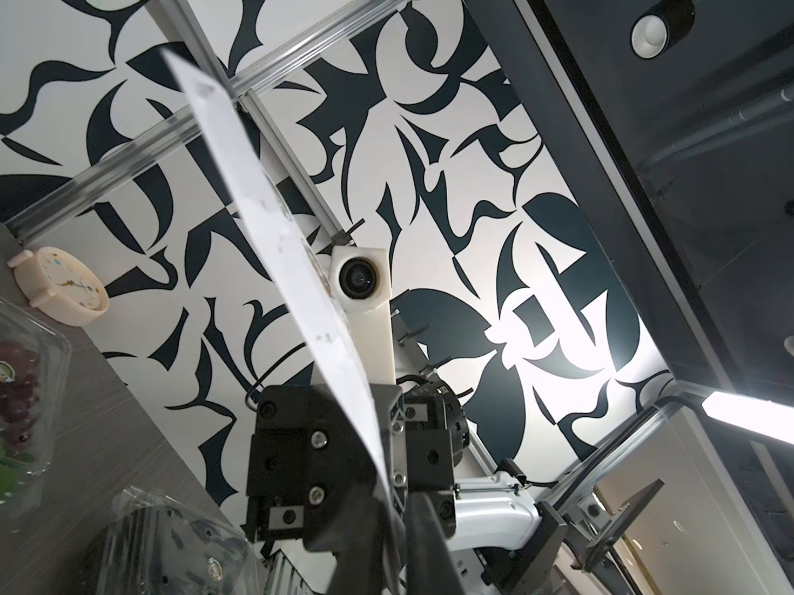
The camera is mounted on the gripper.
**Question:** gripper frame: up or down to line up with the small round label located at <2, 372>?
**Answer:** down

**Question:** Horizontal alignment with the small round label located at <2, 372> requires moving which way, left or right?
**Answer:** left

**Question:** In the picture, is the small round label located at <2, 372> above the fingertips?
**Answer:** yes

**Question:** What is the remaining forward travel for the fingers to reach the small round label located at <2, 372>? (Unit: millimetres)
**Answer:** 213

